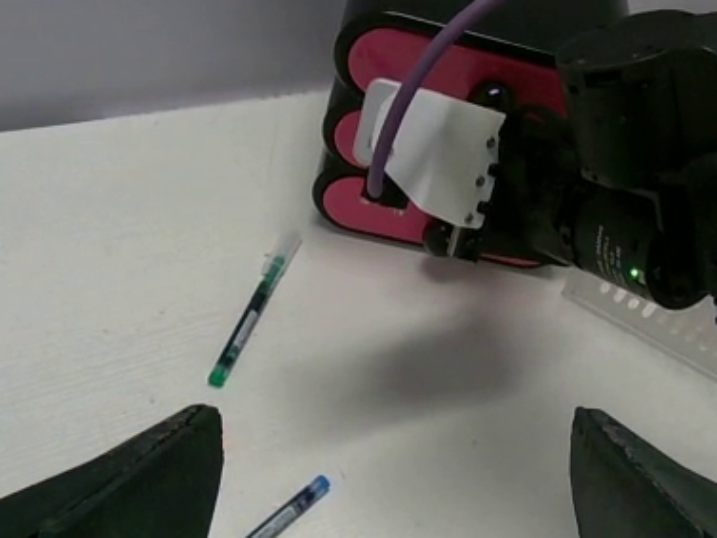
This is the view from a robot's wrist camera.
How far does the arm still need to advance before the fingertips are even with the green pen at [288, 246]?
32.2 centimetres.
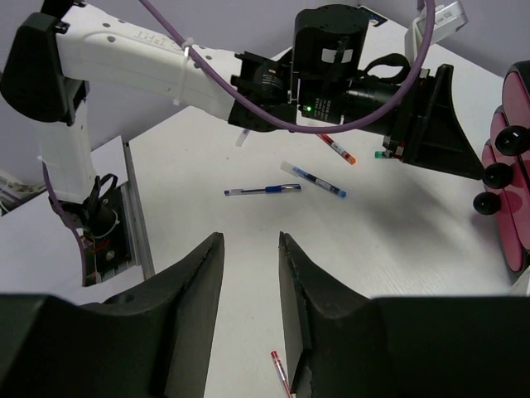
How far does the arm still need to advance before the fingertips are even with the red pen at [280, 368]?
1.8 centimetres.
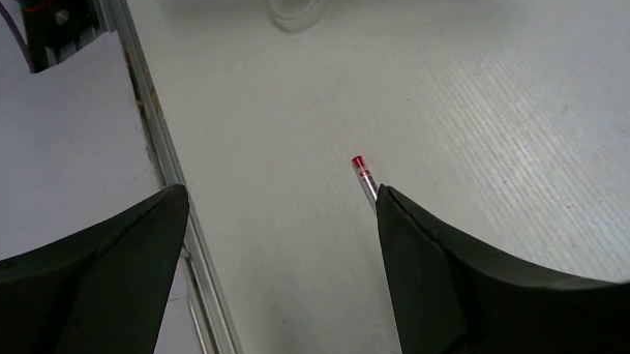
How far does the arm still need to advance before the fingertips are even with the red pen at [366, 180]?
8.8 centimetres.
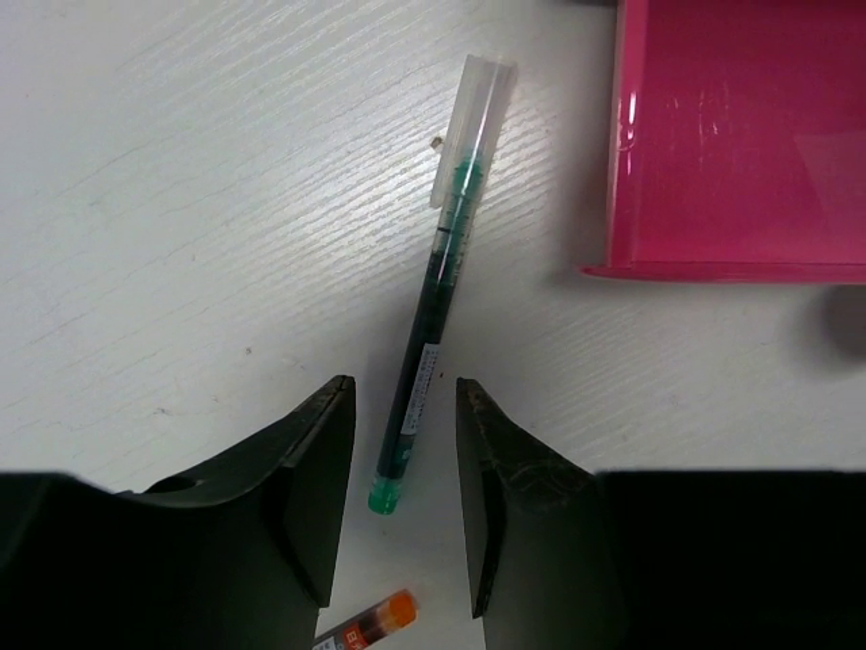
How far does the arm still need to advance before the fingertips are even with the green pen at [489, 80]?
7.3 centimetres.
